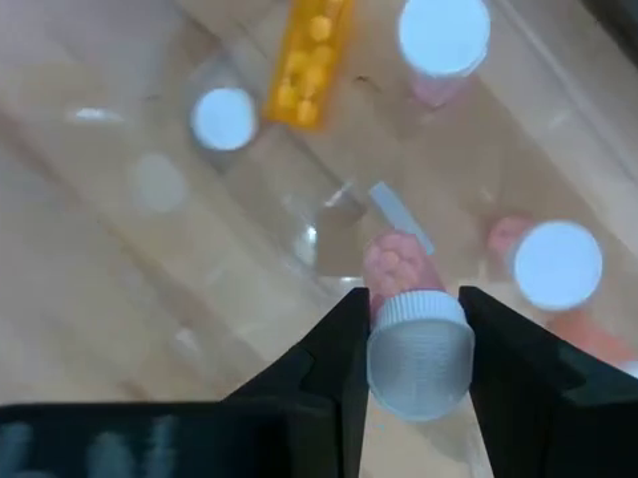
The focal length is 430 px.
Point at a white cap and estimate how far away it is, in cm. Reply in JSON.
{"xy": [420, 344], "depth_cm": 8.5}
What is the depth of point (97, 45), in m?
0.198
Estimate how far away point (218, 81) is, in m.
0.194
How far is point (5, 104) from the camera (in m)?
0.204
